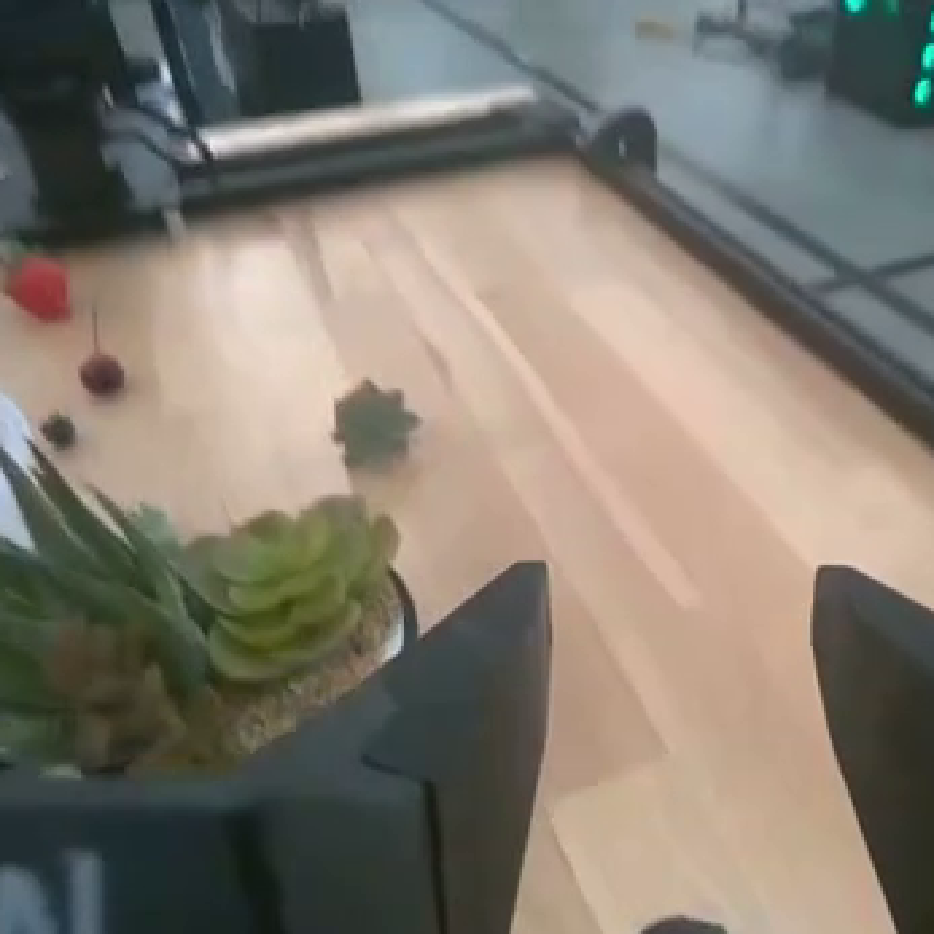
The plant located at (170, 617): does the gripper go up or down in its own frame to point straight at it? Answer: down
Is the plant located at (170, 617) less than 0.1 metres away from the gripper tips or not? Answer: no
